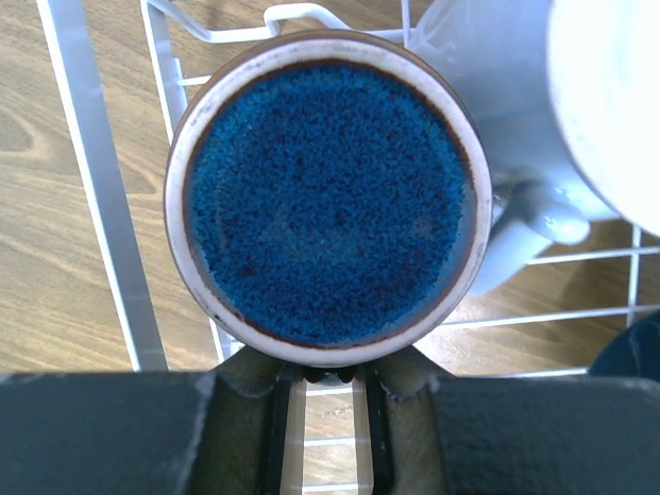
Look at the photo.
Estimate the distance from the camera to the upside-down dark navy cup at pixel (327, 197). Answer in a sentence.
Answer:
Measured from the camera, the upside-down dark navy cup at pixel (327, 197) is 79 millimeters away.
Seen from the camera, which is farther off, the spot at pixel (148, 359) or the spot at pixel (235, 168)? Answer in a sentence.
Answer:
Seen from the camera, of the spot at pixel (148, 359) and the spot at pixel (235, 168) the further one is the spot at pixel (148, 359).
Estimate the camera's range to the spot at pixel (89, 109). Answer in a sentence.
Answer:
In camera coordinates, the spot at pixel (89, 109) has a depth of 98 millimeters.
Need to know the nearer one: the spot at pixel (306, 437) or the spot at pixel (547, 208). Answer in a sentence.
Answer:
The spot at pixel (306, 437) and the spot at pixel (547, 208) differ in depth, and the closer of them is the spot at pixel (547, 208).
